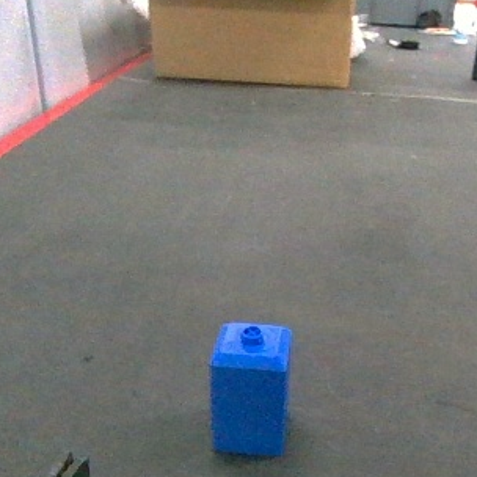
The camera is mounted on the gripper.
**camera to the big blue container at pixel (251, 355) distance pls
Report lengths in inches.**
That's 14.4 in.

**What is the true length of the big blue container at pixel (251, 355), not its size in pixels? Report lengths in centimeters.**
About 8.2 cm.

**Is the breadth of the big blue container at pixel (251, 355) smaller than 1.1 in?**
no

